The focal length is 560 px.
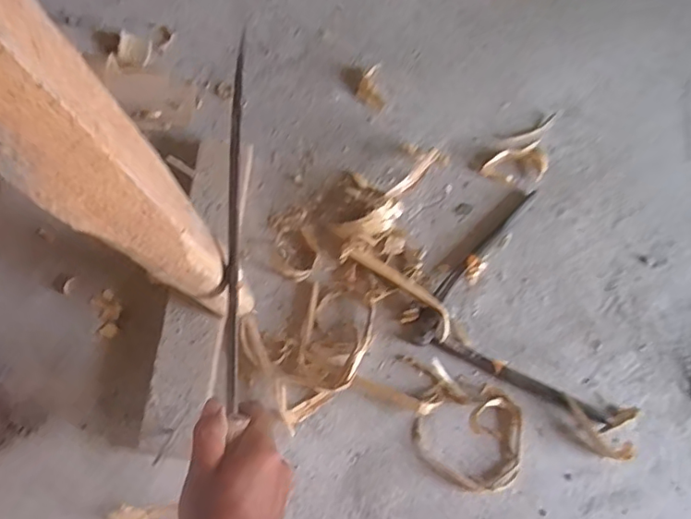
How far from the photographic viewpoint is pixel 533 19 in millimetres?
724

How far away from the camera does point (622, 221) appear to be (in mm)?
635

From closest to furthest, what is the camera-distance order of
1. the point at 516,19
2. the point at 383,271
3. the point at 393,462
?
the point at 393,462 < the point at 383,271 < the point at 516,19

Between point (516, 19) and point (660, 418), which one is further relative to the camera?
point (516, 19)

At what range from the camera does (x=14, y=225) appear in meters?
0.584

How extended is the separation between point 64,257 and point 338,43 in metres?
0.401

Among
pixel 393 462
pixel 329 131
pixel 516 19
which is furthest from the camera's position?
pixel 516 19

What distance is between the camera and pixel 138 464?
51.6cm

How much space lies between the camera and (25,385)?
20.92 inches

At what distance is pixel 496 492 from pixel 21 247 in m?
0.537

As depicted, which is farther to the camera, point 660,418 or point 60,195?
point 660,418

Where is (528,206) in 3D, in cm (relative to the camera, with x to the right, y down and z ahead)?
(19.6, -5.5, 62.5)

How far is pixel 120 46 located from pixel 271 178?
0.755 ft

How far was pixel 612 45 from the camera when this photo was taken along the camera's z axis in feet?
2.355

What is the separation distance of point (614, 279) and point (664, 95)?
0.238 m

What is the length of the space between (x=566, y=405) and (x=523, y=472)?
76mm

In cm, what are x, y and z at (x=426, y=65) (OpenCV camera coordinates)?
(9.4, -22.8, 69.3)

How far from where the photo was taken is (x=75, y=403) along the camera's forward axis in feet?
1.743

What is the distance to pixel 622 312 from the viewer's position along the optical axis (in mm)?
602

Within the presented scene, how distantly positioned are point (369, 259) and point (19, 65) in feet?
1.450

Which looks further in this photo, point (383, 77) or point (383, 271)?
point (383, 77)

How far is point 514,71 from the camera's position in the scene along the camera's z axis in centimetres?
69.7

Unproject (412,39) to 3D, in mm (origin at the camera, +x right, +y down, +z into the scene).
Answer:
(79, -263, 706)
